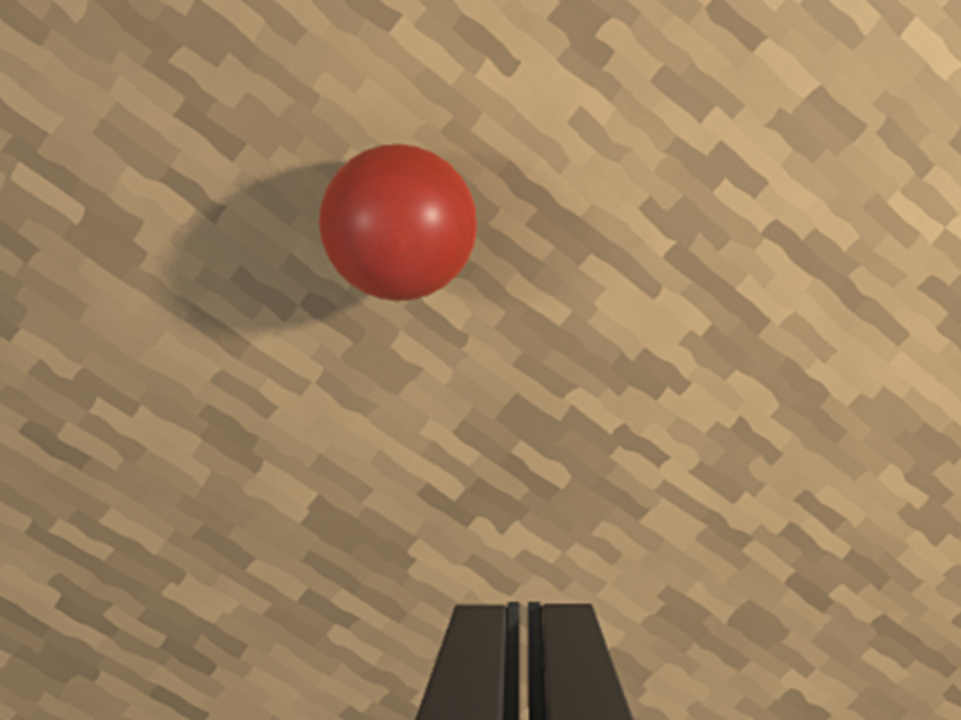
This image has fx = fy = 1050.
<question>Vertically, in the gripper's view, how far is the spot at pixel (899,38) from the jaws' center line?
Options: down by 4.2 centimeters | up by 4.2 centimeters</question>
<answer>up by 4.2 centimeters</answer>
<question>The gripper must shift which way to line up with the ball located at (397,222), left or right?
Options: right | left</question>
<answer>left</answer>
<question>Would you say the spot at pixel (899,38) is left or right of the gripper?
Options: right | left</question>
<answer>right</answer>
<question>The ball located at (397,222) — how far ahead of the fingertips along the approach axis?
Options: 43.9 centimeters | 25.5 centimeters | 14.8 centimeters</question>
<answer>25.5 centimeters</answer>
